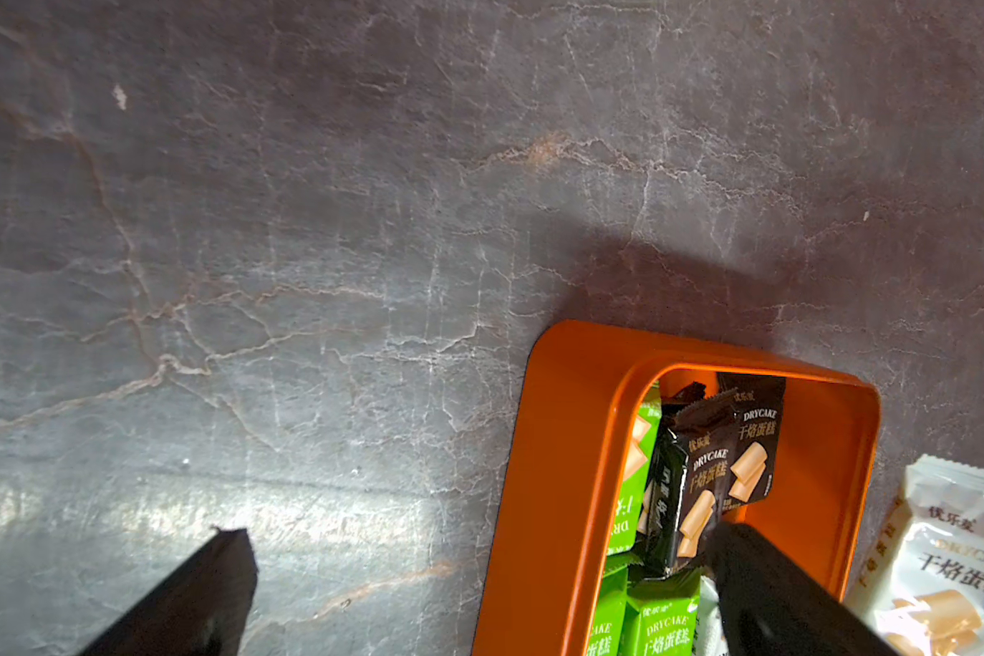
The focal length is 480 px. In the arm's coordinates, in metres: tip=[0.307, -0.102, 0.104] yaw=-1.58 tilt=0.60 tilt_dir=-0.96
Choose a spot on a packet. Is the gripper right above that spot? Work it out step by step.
Packet: pixel (962, 566)
Going straight down, the gripper lands at: (357, 393)
Error right in the image ≈ 0.196 m
Error up in the image ≈ -0.062 m
Image right, in the arm's axes = (cos(yaw), sin(yaw)) = (cos(-1.58), sin(-1.58)) = (-0.009, -1.000)
Image up, in the arm's axes = (-sin(yaw), cos(yaw)) = (1.000, -0.009)
Move = error right × image right + error up × image up = 0.196 × (-0.009, -1.000) + (-0.062) × (1.000, -0.009) = (-0.064, -0.195) m
Target = tip + move = (0.307, -0.102) + (-0.064, -0.195) = (0.243, -0.297) m
Distance to move = √((-0.064)² + (-0.195)²) = 0.205 m
Lined up (within 0.02 m)? 0.205 ≥ 0.02, so no
